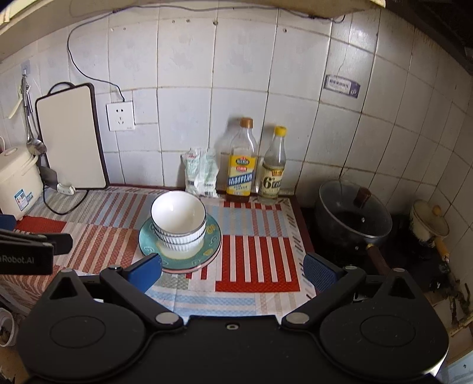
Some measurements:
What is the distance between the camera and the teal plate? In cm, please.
48.0 cm
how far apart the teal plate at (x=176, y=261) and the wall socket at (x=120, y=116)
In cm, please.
45.2 cm
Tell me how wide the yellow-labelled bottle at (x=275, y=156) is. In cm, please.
6.3 cm
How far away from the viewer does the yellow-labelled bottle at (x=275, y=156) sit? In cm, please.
60.8 cm
